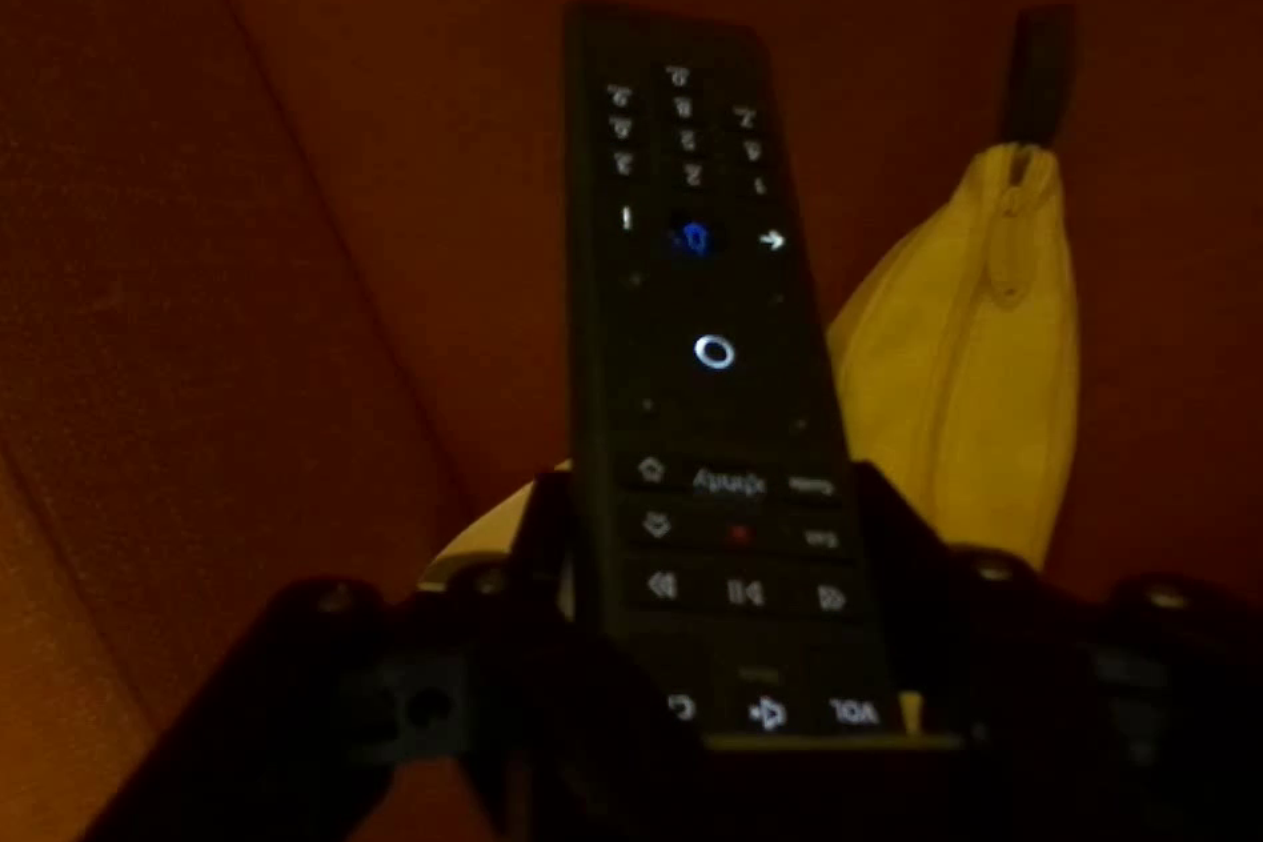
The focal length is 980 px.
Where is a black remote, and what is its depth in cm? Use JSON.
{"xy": [720, 562], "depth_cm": 14.1}
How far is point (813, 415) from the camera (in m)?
0.157
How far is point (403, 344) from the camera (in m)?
0.405
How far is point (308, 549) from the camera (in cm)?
30.0
